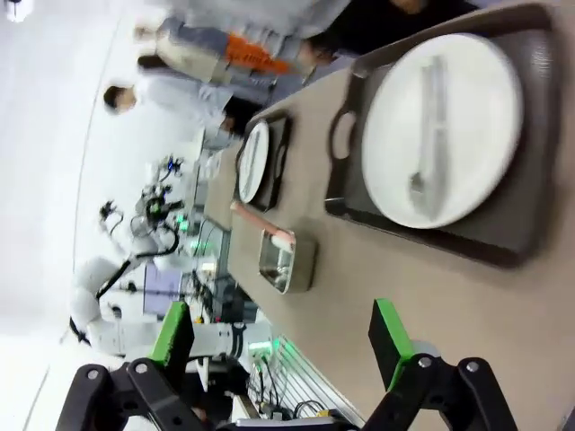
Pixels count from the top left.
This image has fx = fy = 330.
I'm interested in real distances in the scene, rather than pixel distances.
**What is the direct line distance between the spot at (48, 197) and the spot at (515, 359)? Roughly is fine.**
~178 inches

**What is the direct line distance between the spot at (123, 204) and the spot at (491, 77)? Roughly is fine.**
~167 inches

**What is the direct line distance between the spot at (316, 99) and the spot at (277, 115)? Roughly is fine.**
~8 inches

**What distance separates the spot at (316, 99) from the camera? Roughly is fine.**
~28 inches

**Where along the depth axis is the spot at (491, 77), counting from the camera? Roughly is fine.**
~11 inches

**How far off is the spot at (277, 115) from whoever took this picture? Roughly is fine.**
~36 inches

